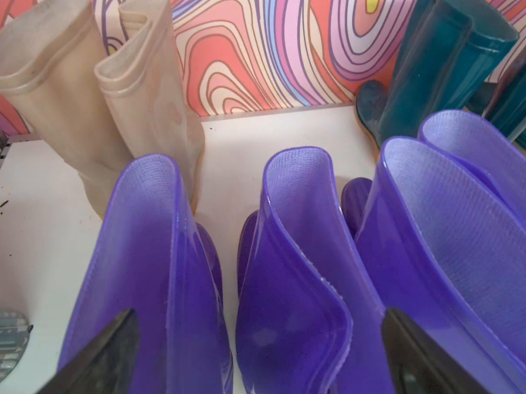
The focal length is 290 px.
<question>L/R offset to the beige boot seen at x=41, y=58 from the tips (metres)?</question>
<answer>left by 0.192 m</answer>
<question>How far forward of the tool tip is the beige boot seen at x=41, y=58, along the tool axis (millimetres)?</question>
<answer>205 mm</answer>
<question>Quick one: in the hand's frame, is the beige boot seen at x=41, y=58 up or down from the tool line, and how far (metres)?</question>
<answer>up by 0.047 m</answer>
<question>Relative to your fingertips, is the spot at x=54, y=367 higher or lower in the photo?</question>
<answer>lower</answer>
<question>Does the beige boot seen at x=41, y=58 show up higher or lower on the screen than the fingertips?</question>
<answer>higher</answer>
